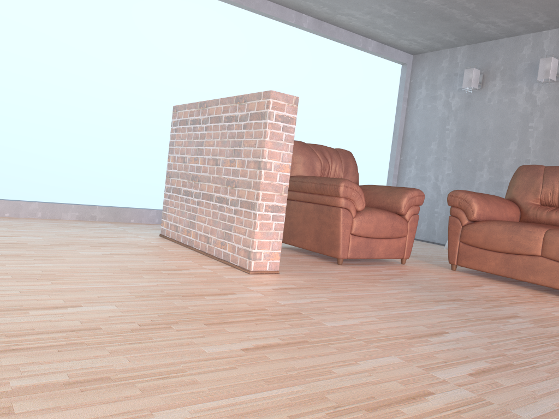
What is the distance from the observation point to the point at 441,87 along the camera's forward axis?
6.17 m

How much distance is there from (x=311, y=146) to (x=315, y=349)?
108 inches

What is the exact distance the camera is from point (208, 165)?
130 inches

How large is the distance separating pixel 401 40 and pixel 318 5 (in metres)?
1.39

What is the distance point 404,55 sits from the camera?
255 inches

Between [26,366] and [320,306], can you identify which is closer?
[26,366]

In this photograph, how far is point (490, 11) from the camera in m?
4.80

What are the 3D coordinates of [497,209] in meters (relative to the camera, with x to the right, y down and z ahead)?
(1.77, 0.00, 3.93)

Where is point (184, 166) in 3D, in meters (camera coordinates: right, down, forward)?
(-0.71, -0.33, 3.63)

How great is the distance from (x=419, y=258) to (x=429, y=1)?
251 centimetres

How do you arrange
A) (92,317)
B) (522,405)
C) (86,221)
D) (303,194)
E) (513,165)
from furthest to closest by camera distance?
(513,165), (86,221), (303,194), (92,317), (522,405)

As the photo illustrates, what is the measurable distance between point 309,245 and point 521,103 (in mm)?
3220

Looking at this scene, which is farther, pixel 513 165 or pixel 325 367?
pixel 513 165

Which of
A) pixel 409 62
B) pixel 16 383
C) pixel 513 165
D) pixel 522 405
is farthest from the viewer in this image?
pixel 409 62

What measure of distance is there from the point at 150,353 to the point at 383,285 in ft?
5.90

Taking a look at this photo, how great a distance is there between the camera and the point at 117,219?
179 inches

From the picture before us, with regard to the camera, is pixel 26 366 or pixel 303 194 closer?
pixel 26 366

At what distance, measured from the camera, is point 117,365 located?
1317 mm

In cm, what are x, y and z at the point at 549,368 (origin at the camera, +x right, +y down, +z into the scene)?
(96, 56, 172)

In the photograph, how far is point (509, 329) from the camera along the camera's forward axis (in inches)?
86.7

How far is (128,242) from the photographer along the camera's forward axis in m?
3.42

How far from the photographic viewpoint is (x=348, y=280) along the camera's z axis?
9.71 ft

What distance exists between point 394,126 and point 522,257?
354 centimetres
